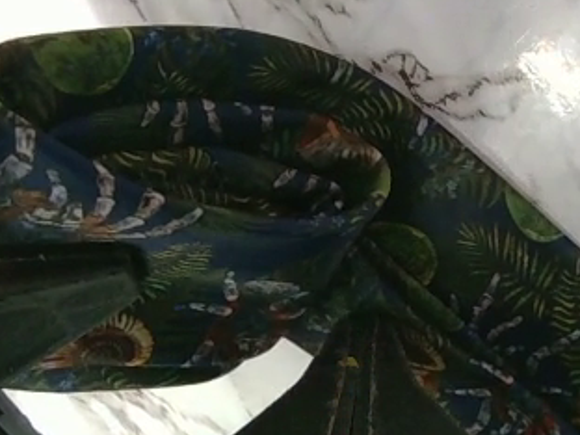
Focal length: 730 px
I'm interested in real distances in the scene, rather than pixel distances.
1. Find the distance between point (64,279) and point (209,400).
0.117 metres
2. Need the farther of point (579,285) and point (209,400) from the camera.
Point (209,400)
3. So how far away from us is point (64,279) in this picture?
0.101 metres
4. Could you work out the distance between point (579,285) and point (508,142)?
0.029 metres
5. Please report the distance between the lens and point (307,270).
0.125 metres
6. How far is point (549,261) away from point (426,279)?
0.025 metres
